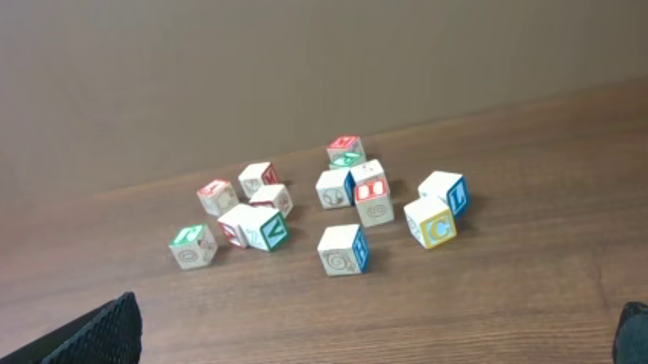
Does a 6.3 centimeters opening suffice to grasp the pale cube located at <343, 246> across its width? (yes/no)
Yes

Could you estimate how far the pale cube located at <343, 246> is from the camera? Round it.
Approx. 39 centimeters

9 centimeters wide hole, the green-faced cube located at <191, 244> pass or not
(yes/no)
Yes

I want to know how far the red-faced cube located at <374, 205> is from the camera. Round it.
Approx. 45 centimeters

Let me know the depth of the green-faced cube located at <191, 244>. Round it.
Approx. 47 centimeters

What's the distance between the red-faced cube located at <374, 205> and the green-faced cube located at <191, 244>? Round it.
Approx. 18 centimeters

